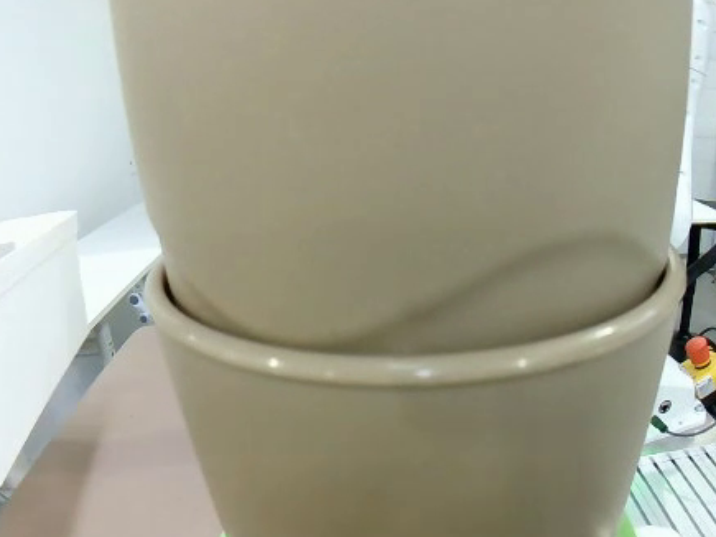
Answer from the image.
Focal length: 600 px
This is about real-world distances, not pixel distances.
Q1. What's the spatial distance between the spot at x=287, y=333 and the spot at x=369, y=249?
A1. 1.4 centimetres.

Q2. What's the spatial distance between the spot at x=469, y=463 and the spot at x=190, y=488?
(a) 57.7 centimetres (b) 30.6 centimetres (c) 16.2 centimetres
A2. (a)

Q3. What's the spatial distance between the spot at x=422, y=363 and the spot at x=706, y=177?
(a) 1691.9 centimetres (b) 3319.4 centimetres (c) 862.4 centimetres (d) 439.6 centimetres
A3. (d)

Q4. Is the camera closer to the spot at x=469, y=463 than to the spot at x=66, y=486?
(a) No (b) Yes
A4. (b)

Q5. Check whether the spot at x=287, y=333 lies at a greater depth than the spot at x=706, y=177.
(a) No (b) Yes
A5. (a)

Q6. What's the additional depth of the spot at x=190, y=488 compared with the spot at x=422, y=363?
(a) 51.1 centimetres (b) 104.2 centimetres
A6. (a)

Q7. How far is the spot at x=369, y=249 from where the picture was taken?
(a) 6.1 centimetres (b) 11.9 centimetres (c) 3.1 centimetres
A7. (a)

